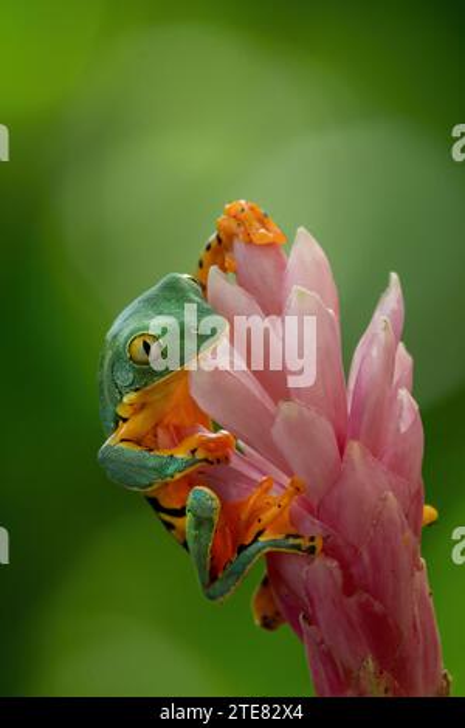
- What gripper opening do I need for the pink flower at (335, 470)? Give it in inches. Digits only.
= 1.2
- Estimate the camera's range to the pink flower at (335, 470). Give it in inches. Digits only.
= 9.6
